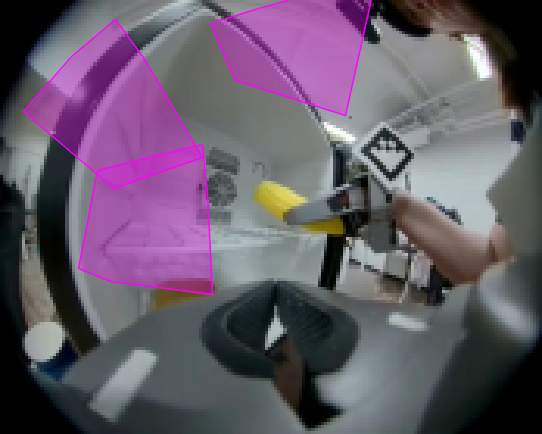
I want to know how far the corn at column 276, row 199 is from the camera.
19.4 cm.
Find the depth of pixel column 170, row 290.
19.3 cm.
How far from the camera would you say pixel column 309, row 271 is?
32.4 cm.
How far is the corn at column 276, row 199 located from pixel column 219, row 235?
10.0 cm.
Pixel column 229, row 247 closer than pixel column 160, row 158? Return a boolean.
True
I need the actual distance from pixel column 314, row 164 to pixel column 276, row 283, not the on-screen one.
33.0 cm.
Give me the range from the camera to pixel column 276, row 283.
10.1 cm.
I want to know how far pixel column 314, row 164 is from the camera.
33.5 cm.
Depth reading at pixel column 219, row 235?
17.8 cm.
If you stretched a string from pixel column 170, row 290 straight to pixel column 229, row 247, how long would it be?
20.3 cm.
